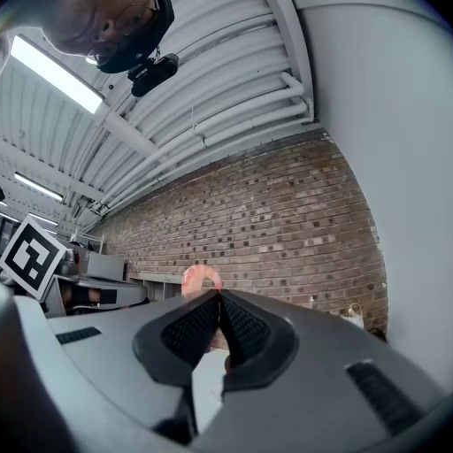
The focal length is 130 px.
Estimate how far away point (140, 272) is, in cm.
143.3
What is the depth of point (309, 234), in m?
0.790
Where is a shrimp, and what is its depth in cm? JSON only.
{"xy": [192, 280], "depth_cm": 11.9}
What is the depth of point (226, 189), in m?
1.212
